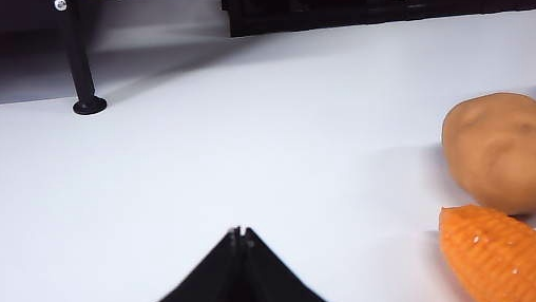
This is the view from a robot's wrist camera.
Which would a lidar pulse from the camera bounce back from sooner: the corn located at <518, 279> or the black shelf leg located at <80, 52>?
the corn
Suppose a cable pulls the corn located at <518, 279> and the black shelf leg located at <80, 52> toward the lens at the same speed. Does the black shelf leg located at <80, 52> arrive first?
no
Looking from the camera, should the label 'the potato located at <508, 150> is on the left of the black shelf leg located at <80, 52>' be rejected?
yes
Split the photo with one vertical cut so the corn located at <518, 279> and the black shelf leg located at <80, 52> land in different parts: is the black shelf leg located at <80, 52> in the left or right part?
left
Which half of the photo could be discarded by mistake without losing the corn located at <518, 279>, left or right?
left
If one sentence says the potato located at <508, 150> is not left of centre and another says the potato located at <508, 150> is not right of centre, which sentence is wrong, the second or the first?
the second
